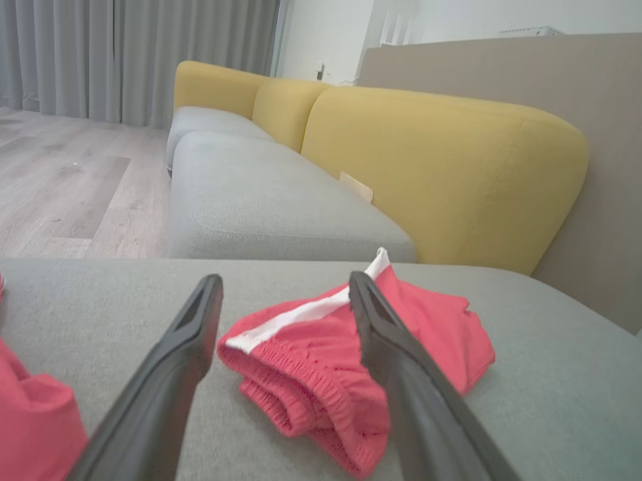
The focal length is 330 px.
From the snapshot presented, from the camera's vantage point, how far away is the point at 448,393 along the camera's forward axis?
67mm

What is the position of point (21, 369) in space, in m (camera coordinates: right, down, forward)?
(-0.172, 0.075, 0.163)

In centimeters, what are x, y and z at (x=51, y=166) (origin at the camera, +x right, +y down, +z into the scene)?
(-145.2, -40.6, 160.6)

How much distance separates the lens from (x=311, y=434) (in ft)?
0.72

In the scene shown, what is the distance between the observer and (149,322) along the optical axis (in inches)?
11.01

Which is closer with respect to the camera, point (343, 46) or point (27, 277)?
point (27, 277)

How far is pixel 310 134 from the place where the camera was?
1601 mm

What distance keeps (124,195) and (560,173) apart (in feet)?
5.33

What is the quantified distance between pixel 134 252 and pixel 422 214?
3.011ft

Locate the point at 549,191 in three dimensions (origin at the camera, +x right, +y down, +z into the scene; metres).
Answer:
(0.508, -0.109, 0.782)

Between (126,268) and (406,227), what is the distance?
736 mm

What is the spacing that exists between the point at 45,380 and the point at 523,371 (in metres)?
0.42

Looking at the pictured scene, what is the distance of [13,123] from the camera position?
222.6 centimetres

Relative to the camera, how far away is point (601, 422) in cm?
32.2

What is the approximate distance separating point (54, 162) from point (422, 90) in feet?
6.33

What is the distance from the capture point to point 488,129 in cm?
76.3

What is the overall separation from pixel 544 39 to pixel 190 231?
1088 mm

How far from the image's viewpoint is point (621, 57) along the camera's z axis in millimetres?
800

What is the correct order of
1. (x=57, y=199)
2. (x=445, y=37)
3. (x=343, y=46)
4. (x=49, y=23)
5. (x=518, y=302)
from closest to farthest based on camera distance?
(x=518, y=302) → (x=57, y=199) → (x=445, y=37) → (x=343, y=46) → (x=49, y=23)

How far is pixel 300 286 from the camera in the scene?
1.335ft

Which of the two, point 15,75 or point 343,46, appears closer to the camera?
point 343,46

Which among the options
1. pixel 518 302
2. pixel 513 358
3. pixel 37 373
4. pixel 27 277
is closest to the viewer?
pixel 37 373

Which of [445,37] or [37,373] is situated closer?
[37,373]
